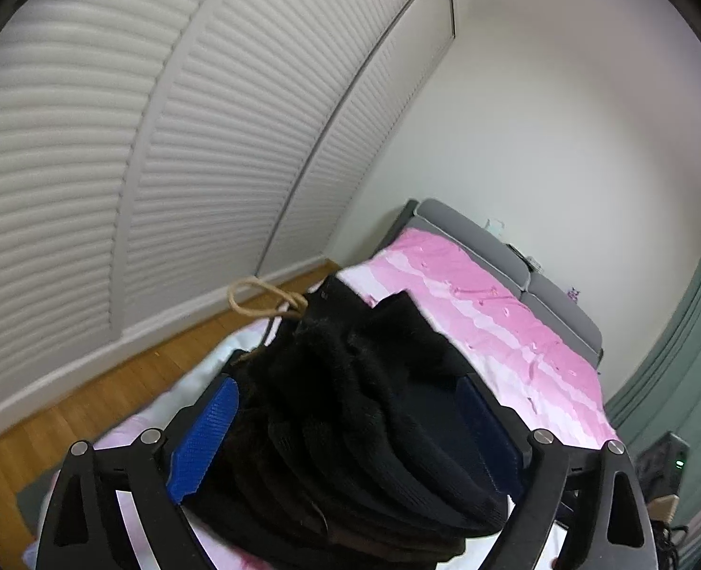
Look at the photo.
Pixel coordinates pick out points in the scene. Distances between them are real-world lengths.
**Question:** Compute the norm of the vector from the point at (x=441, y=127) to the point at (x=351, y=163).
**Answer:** About 811 millimetres.

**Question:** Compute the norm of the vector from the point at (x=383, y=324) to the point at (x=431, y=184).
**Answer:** About 2076 millimetres.

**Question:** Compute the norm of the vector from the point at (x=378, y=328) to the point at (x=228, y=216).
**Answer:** About 1040 millimetres.

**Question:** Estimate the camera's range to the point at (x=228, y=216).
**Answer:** About 1036 millimetres.

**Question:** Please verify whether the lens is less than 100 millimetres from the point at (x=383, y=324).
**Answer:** No.

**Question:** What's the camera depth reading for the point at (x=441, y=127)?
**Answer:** About 1877 millimetres.

